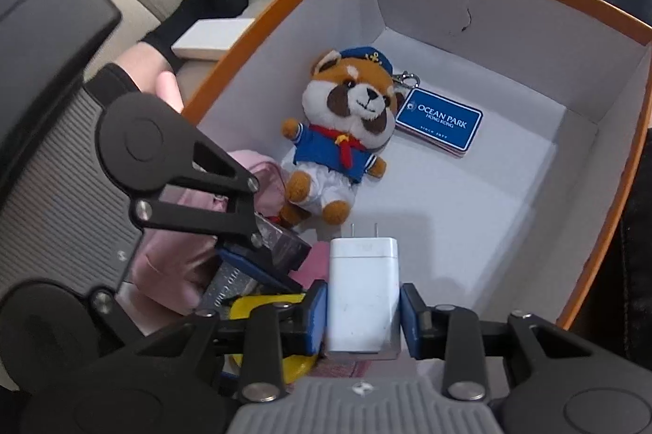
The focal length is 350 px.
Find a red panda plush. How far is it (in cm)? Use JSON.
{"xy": [345, 126], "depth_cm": 22.5}
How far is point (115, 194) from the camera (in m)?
0.121
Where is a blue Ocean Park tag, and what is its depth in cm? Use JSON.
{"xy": [439, 123], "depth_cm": 24.8}
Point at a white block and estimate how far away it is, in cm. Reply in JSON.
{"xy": [212, 40], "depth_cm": 30.7}
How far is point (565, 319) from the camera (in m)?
0.108
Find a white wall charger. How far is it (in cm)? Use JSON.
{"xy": [364, 294], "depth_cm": 12.5}
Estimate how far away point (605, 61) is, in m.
0.168
